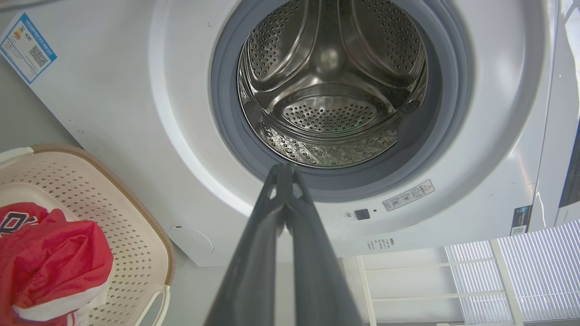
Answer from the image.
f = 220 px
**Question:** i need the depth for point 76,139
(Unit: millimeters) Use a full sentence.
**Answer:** Along the camera's viewing axis, point 76,139 is 407 mm out.

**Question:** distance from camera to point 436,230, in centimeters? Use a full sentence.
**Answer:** Along the camera's viewing axis, point 436,230 is 37.4 cm out.

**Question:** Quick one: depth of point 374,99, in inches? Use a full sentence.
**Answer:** The estimated depth of point 374,99 from the camera is 26.7 in.

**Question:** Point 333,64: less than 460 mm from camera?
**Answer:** No.

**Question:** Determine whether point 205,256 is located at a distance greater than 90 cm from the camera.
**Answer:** No.

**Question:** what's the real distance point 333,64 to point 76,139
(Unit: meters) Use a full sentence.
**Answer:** The distance of point 333,64 from point 76,139 is about 0.620 m.

